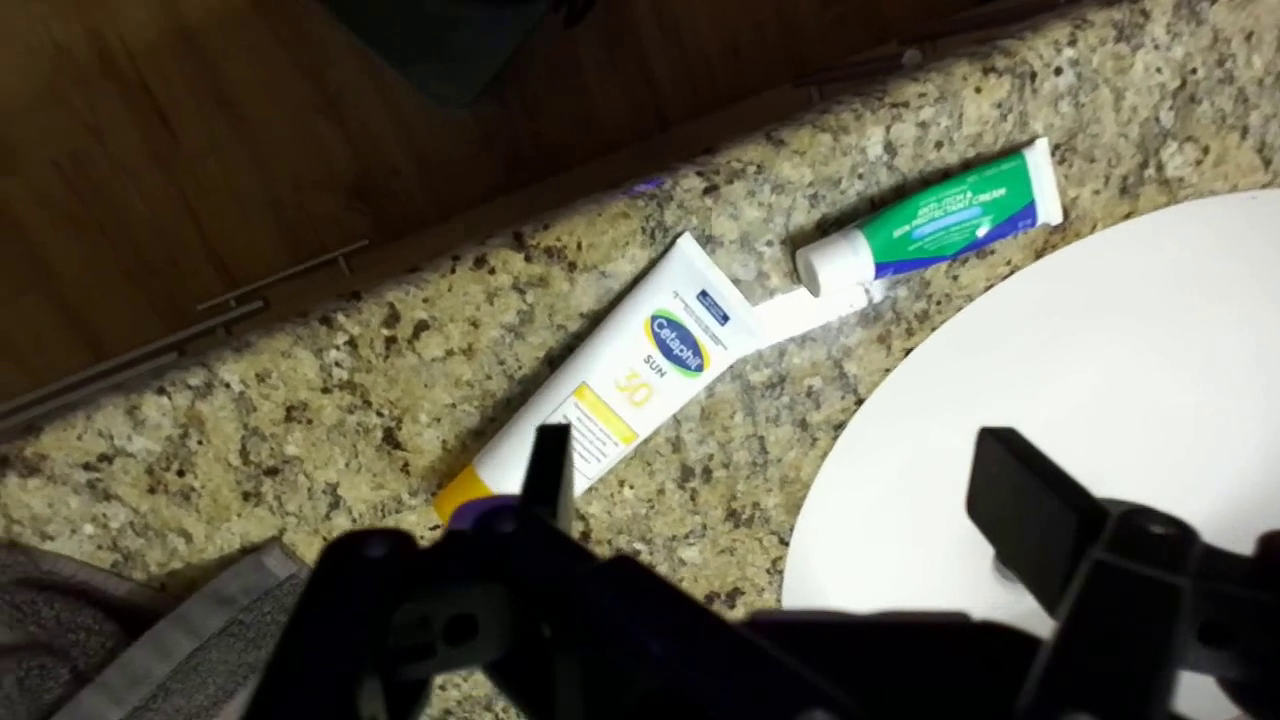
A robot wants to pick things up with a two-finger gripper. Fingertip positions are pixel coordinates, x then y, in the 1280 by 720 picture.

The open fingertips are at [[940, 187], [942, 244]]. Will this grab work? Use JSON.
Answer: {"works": false, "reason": "too_narrow"}

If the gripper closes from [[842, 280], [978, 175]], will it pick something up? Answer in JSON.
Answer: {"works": false, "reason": "too_narrow"}

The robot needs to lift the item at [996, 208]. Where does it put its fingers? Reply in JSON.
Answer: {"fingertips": [[911, 161], [935, 279]]}

